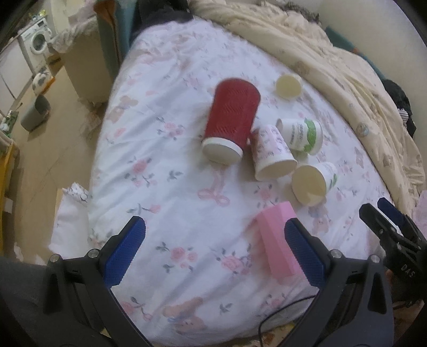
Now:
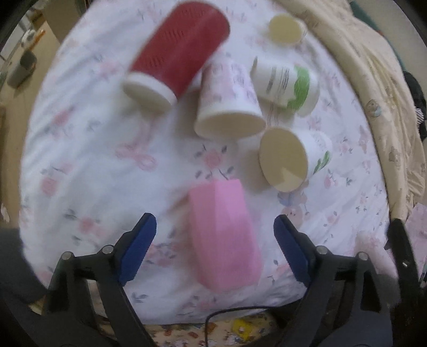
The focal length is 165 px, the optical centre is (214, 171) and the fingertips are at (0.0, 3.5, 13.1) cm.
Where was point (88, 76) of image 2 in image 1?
[156, 134]
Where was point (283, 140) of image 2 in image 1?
[307, 173]
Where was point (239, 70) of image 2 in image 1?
[276, 131]
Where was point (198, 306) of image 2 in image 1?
[272, 304]
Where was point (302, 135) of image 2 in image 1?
[318, 167]
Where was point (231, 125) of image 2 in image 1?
[277, 169]
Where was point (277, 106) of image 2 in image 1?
[296, 151]
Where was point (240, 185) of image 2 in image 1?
[290, 205]
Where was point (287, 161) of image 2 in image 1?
[311, 186]
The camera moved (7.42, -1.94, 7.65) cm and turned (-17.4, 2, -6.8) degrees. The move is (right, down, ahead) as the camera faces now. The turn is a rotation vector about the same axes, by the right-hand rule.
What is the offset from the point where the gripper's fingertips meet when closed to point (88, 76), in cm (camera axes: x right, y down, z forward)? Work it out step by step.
Same point in image 1: (156, 134)
Lens distortion: too large to triangulate
Depth ~ 13.7 cm
Right of the camera ~ -16.2 cm
Down from the camera ~ -12.2 cm
From the fingertips = (right, down, depth) - fingertips = (-16.2, -12.2, 13.7) - (0.0, 3.5, 13.1) = (-16.2, -15.7, 0.6) cm
Between the fingers? no
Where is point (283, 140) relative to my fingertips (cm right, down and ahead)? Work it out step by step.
Same point in image 1: (307, 173)
Lens distortion: too large to triangulate
Depth ~ 15.2 cm
Right of the camera ~ 6.9 cm
Down from the camera ~ -3.1 cm
From the fingertips = (right, down, depth) - fingertips = (6.9, -3.1, 15.2) - (0.0, 3.5, 13.1) = (6.9, -6.6, 2.1) cm
Between the fingers? no
